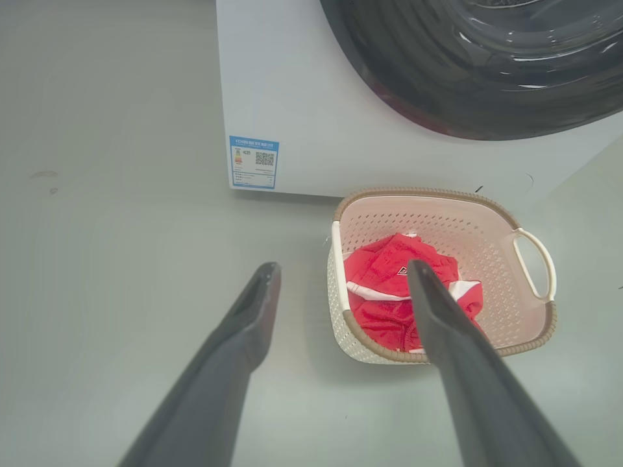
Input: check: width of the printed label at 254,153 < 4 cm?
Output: no
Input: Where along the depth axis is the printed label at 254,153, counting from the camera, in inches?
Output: I'd say 17.8 in.
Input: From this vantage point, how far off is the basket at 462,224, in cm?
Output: Roughly 51.8 cm from the viewpoint.
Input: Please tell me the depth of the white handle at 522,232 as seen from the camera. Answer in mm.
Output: 461 mm.
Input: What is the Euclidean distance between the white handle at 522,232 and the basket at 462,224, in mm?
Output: Estimated: 91 mm.
